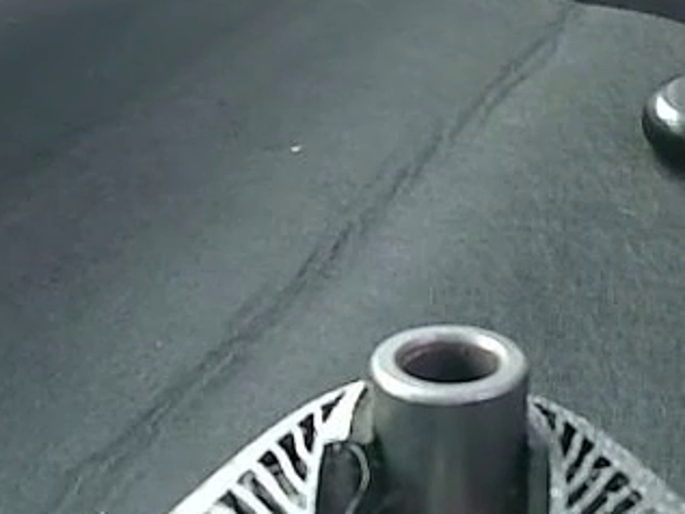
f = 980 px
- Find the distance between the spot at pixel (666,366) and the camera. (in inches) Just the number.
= 12.1
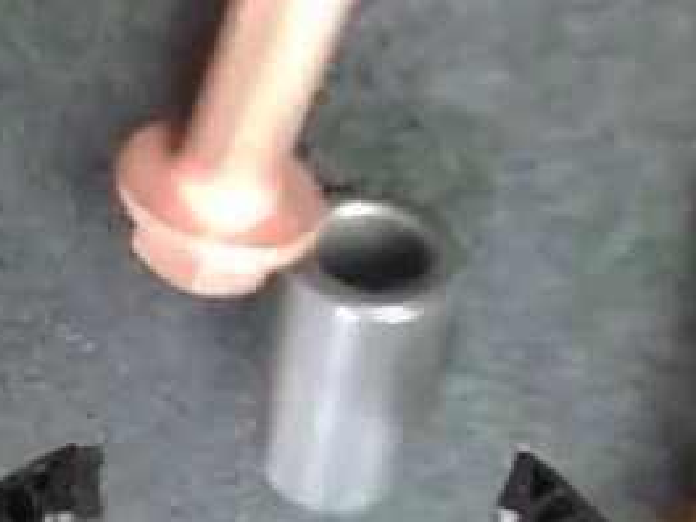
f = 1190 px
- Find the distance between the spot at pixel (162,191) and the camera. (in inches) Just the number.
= 5.0
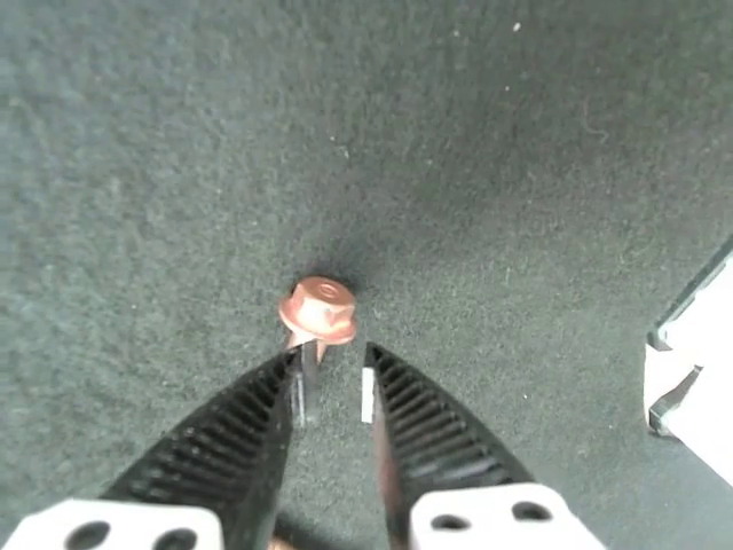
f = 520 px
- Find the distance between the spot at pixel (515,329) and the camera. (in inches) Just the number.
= 6.9
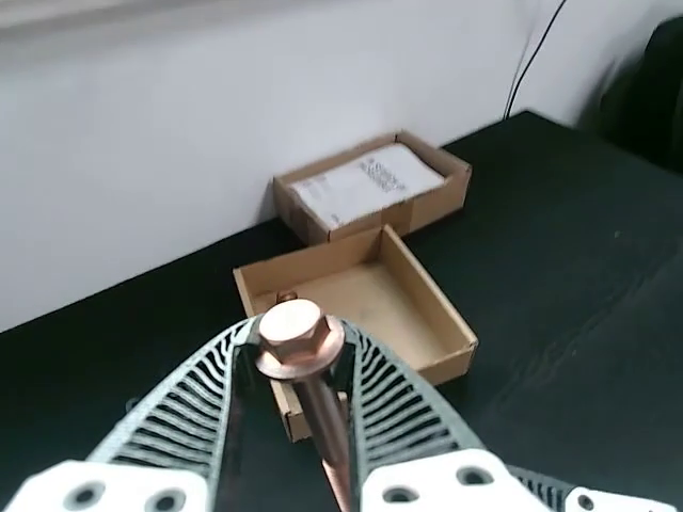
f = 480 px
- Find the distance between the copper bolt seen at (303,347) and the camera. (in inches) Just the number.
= 4.3
